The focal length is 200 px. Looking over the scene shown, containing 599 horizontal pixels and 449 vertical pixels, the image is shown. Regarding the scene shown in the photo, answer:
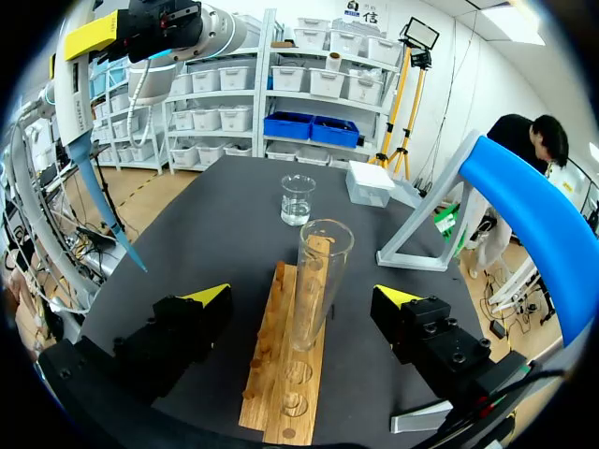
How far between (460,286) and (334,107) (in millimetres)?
2159

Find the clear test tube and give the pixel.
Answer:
[318, 290]

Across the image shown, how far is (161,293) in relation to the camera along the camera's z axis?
0.231 meters

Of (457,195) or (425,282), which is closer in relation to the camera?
(425,282)

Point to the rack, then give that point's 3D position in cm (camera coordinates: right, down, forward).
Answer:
(281,374), at (-2.4, 17.3, 16.7)

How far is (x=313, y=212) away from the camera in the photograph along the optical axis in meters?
0.434

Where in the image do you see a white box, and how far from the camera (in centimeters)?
[370,182], 44.8 centimeters

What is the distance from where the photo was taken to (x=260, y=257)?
0.321 m

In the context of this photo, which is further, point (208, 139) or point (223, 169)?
point (208, 139)

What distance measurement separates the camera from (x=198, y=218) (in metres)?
0.378

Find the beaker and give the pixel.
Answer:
[298, 199]

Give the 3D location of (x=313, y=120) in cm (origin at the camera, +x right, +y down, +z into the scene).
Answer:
(9.5, -94.6, 173.5)

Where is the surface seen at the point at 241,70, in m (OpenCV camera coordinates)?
(-0.557, -1.326, 1.340)

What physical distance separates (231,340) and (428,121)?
2589 mm

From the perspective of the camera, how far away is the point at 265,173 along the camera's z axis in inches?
22.36

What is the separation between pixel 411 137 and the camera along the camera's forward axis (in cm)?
196.1

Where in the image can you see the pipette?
(80, 94)

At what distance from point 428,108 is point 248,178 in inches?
90.74

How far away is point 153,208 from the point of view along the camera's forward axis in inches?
59.58

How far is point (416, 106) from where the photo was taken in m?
1.407

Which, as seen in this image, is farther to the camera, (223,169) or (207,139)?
(207,139)

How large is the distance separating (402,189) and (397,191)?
4.4cm
